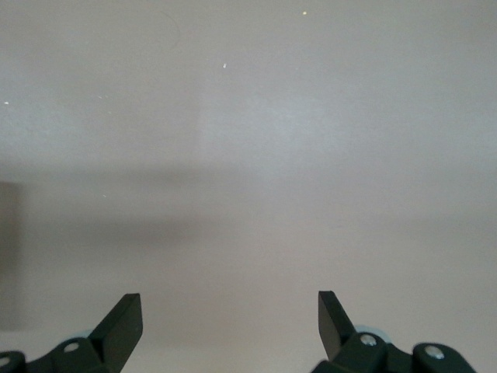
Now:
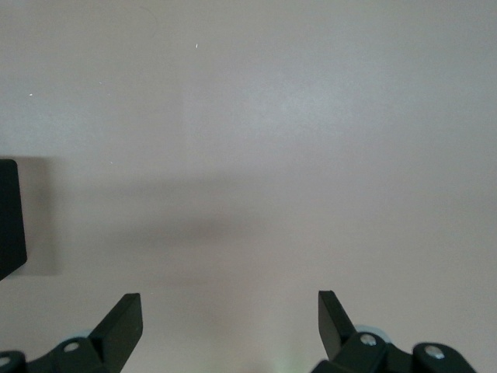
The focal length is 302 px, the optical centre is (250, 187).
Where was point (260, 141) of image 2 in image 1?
[288, 186]
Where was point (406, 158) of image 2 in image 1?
[448, 218]
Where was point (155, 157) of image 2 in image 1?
[158, 195]
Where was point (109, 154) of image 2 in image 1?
[99, 187]
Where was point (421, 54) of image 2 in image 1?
[475, 104]
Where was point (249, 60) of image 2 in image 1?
[284, 90]
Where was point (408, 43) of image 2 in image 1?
[463, 91]
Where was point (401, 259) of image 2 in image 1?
[432, 329]
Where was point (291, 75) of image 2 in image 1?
[331, 113]
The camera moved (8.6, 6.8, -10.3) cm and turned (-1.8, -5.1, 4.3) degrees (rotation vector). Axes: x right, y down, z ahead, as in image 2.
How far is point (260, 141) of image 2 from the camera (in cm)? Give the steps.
Match in image 1: (288, 186)
Lens distortion: small
Corrected for the turn = (288, 186) rotated by (1.8, 5.1, -4.3) degrees = (315, 173)
Disparity in x = 315 − 260 = 55 px
Pixels from centre = 315 − 250 = 65 px
Depth = (focal length × move right − pixels from centre × move ahead) ÷ disparity = (302 × 8.6 − 65 × (-10.3)) ÷ 55 = (2597.2 − (-669.5)) ÷ 55 = 3266.7 ÷ 55 = 59.4 cm
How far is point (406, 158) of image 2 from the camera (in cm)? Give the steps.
Match in image 1: (448, 218)
Lens distortion: small
Corrected for the turn = (448, 218) rotated by (1.8, 5.1, -4.3) degrees = (490, 193)
Disparity in x = 490 − 406 = 84 px
Pixels from centre = 490 − 250 = 240 px
Depth = (focal length × move right − pixels from centre × move ahead) ÷ disparity = (302 × 8.6 − 240 × (-10.3)) ÷ 84 = (2597.2 − (-2472)) ÷ 84 = 5069.2 ÷ 84 = 60.3 cm
